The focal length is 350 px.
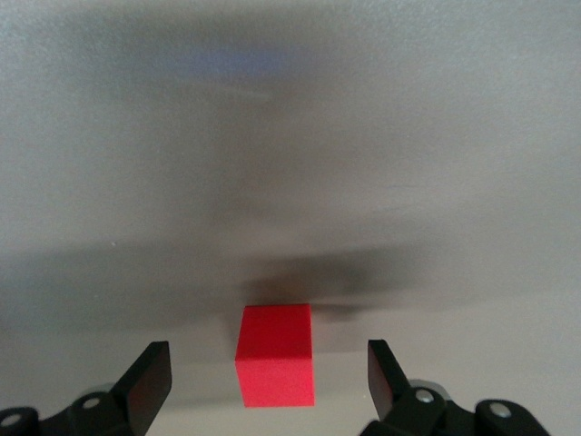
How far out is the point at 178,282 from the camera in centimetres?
17.7

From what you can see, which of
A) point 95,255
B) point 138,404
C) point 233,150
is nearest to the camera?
point 138,404

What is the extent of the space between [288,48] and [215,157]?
5.1 cm

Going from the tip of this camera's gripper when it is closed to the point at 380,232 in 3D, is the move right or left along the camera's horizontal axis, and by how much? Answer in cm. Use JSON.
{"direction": "right", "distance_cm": 5.1}

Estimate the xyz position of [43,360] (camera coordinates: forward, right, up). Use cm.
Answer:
(20.6, -14.8, -8.3)

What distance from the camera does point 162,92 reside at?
0.431ft

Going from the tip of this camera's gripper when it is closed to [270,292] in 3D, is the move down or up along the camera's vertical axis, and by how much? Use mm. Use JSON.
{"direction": "up", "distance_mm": 23}

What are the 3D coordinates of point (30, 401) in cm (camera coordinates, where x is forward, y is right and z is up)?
(22.6, -17.0, -11.8)

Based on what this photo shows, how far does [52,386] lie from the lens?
218mm

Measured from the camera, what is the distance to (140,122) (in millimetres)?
137

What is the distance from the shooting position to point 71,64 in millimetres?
127

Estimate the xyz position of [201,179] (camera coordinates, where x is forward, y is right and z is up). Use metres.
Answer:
(0.149, -0.038, 0.017)

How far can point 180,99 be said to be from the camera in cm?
13.3

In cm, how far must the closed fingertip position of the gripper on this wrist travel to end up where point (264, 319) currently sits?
1.7

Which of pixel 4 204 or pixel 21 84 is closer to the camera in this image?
pixel 21 84

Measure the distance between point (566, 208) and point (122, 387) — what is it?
193 millimetres

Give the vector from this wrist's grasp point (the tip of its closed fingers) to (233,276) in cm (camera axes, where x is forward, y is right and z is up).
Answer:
(1.1, -1.8, 3.1)

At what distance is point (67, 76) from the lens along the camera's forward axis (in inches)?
5.07

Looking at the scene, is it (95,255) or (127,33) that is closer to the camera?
(127,33)

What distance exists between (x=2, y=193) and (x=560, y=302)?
275 mm

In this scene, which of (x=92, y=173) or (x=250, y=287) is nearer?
(x=92, y=173)

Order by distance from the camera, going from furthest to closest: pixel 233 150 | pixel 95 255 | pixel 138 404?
pixel 95 255 > pixel 233 150 > pixel 138 404

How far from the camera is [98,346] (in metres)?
0.201

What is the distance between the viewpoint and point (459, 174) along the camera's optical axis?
0.147 metres

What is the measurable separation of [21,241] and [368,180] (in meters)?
0.164

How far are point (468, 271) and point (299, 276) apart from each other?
84 mm
